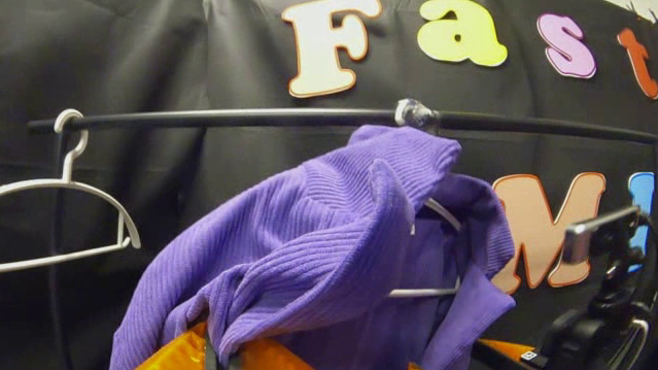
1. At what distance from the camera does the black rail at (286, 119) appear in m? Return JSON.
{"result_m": 0.273}
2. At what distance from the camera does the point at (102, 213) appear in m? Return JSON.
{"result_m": 0.469}
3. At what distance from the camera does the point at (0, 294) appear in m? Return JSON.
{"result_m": 0.276}
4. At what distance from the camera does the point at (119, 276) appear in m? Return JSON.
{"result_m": 0.523}
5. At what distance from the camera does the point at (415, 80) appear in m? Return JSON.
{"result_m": 0.691}
